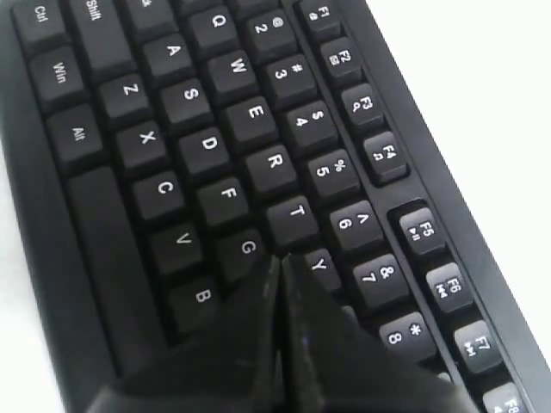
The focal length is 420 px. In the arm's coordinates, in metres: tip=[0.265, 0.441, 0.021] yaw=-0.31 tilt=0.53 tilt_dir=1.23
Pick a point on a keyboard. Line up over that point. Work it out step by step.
Keyboard: pixel (188, 138)
Where the gripper would land: (277, 303)
Error right in the picture ≈ -0.031 m
Error up in the picture ≈ 0.054 m
Picture right, in the arm's axes = (cos(yaw), sin(yaw)) = (cos(-0.31), sin(-0.31)) = (0.952, -0.305)
Picture up, in the arm's axes = (-sin(yaw), cos(yaw)) = (0.305, 0.952)
Move = error right × picture right + error up × picture up = -0.031 × (0.952, -0.305) + 0.054 × (0.305, 0.952) = (-0.013, 0.061) m
Target = tip + move = (0.265, 0.441) + (-0.013, 0.061) = (0.252, 0.502) m
Length of the move = √((-0.013)² + 0.061²) = 0.062 m
Already lined up (within 0.02 m)? 0.062 ≥ 0.02, so no
